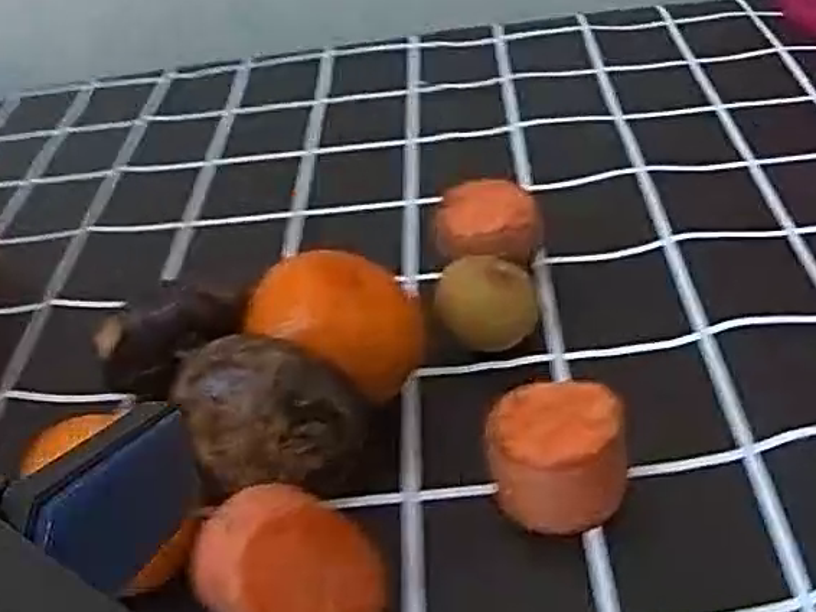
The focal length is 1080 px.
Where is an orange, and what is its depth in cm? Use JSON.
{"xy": [338, 306], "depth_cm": 24.6}
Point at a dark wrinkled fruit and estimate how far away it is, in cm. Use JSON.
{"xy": [146, 339], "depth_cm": 25.1}
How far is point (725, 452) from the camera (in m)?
0.241
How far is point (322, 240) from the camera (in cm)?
34.3
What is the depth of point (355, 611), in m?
0.195
